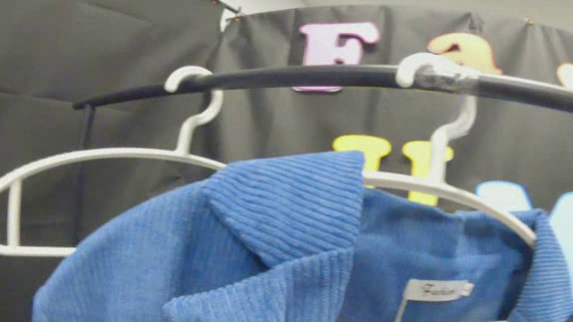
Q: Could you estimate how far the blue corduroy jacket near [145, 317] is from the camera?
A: approximately 0.114 m
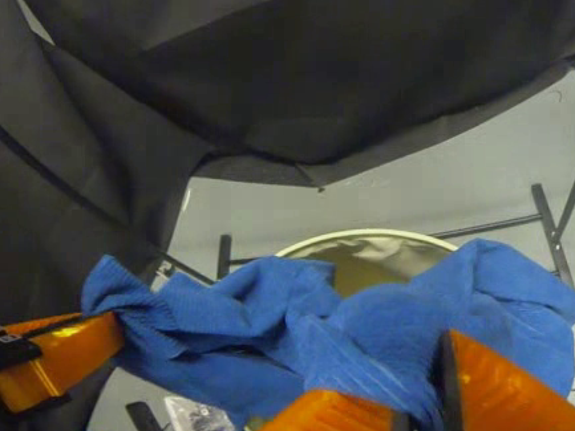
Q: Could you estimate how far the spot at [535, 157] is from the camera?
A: approximately 1.005 m
